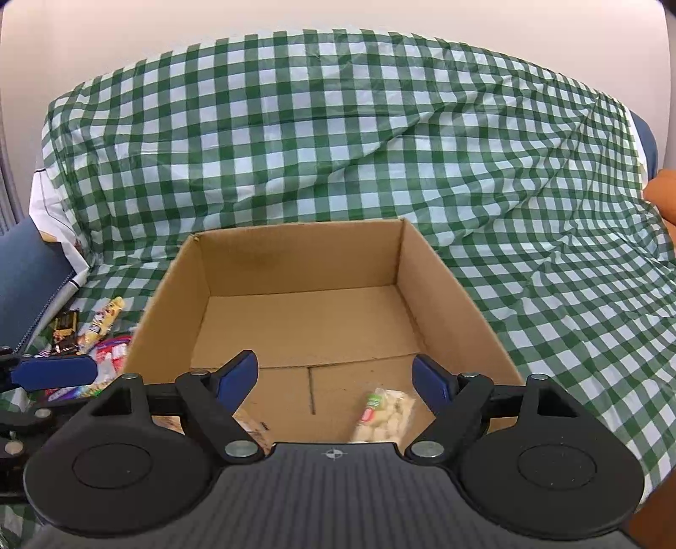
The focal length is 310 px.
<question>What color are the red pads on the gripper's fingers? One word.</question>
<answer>Blue.</answer>
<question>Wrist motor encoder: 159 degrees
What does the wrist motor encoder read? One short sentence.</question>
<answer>The wrist motor encoder reads 159 degrees.</answer>
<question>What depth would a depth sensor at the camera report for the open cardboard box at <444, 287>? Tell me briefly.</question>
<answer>296 mm from the camera.</answer>
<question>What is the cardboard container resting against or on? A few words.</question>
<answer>A green and white cloth</answer>
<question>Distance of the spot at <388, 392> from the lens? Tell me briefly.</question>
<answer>Looks like 257 mm.</answer>
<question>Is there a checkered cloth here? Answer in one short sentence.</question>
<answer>Yes, a checkered cloth is draped in the background.</answer>
